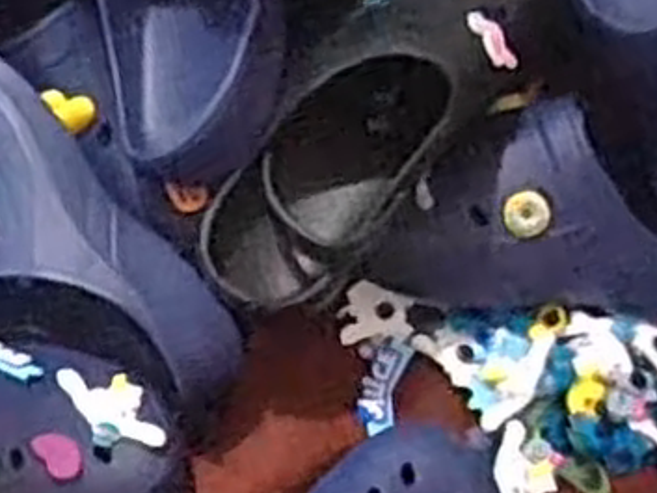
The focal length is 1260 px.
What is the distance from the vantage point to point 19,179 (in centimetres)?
65.8

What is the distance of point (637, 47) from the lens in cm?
71.3

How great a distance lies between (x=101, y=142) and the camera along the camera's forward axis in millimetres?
702

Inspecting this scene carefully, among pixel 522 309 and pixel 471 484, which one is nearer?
pixel 471 484

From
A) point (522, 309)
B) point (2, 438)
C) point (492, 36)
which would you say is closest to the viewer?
point (2, 438)

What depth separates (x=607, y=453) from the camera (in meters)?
0.73

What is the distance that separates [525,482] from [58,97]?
1.096 ft

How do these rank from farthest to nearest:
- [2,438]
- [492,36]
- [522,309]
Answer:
[522,309] > [492,36] > [2,438]

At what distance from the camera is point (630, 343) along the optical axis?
0.75 meters

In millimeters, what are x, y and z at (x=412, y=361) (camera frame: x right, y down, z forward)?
(48, 67, 746)

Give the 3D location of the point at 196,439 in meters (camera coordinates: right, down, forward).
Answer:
(-0.071, 0.104, 0.676)

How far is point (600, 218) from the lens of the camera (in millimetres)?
734

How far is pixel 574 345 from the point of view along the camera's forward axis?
0.74 meters

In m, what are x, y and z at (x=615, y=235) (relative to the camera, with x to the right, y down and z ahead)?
(0.161, -0.007, 0.736)

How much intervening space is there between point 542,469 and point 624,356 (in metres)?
0.08

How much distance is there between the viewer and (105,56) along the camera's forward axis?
2.330 feet

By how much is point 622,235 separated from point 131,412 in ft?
0.98

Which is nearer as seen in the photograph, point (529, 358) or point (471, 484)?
point (471, 484)

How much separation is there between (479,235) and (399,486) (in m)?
0.17

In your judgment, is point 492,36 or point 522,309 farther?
point 522,309

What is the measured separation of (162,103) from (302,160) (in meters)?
0.09

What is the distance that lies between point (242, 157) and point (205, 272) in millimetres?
65

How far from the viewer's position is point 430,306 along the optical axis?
763 mm
